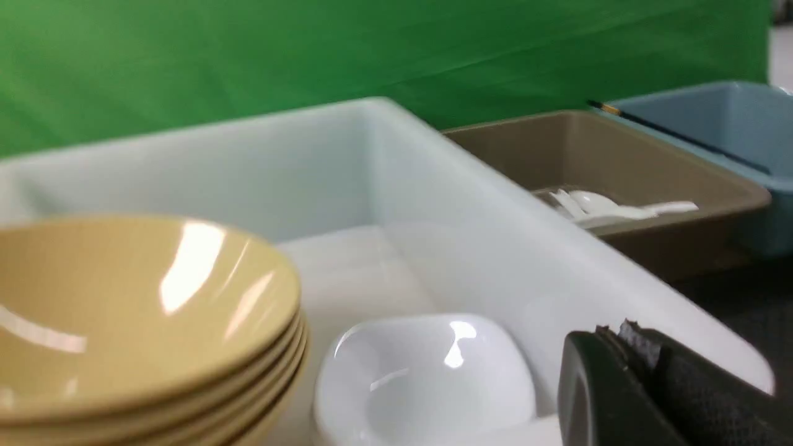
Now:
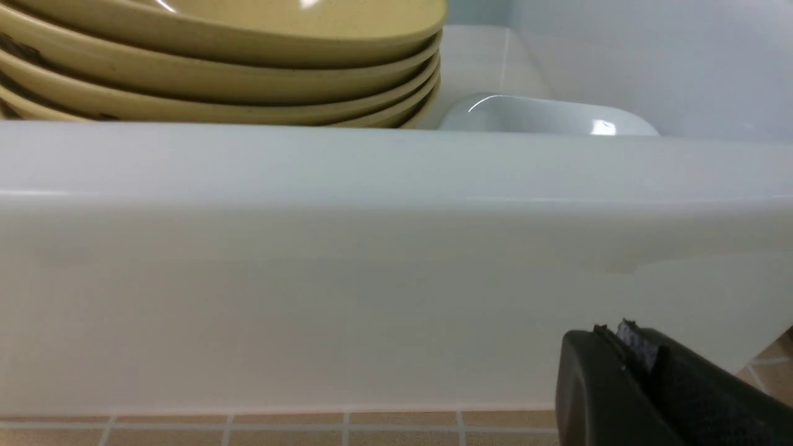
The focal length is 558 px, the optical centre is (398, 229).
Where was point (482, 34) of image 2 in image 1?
[353, 238]
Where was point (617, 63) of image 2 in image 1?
[460, 263]
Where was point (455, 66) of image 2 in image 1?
[335, 276]
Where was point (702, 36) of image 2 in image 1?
[506, 249]
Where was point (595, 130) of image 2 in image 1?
[452, 336]
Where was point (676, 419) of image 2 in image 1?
on the gripper
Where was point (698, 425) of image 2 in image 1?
on the gripper
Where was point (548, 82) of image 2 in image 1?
[417, 273]
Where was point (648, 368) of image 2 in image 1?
on the gripper
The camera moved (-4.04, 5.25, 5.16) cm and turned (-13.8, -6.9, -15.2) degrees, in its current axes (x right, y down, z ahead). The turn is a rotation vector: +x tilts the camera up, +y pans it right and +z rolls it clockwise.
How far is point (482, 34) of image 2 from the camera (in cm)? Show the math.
In image 1: (353, 238)
Lens distortion: small
With the camera's turn undone = (353, 238) rotated by (13.8, 6.9, 15.2) degrees = (437, 99)
Shift in y = 99 - 34 = 65 px
Pixels from centre = 99 - 229 = -130 px
Depth = (focal length × move down - pixels from centre × move ahead) / shift = (558 × 5.25 - (-130) × 5.16) / 65 = (2929.5 - (-670.8)) / 65 = 3600.3 / 65 = 55.4 cm
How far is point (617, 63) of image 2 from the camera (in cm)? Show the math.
In image 1: (460, 263)
Lens distortion: small
With the camera's turn undone = (460, 263) rotated by (13.8, 6.9, 15.2) degrees = (536, 153)
Shift in y = 153 - 63 = 90 px
Pixels from centre = 153 - 229 = -76 px
Depth = (focal length × move down - pixels from centre × move ahead) / shift = (558 × 5.25 - (-76) × 5.16) / 90 = (2929.5 - (-392.16)) / 90 = 3321.66 / 90 = 36.9 cm
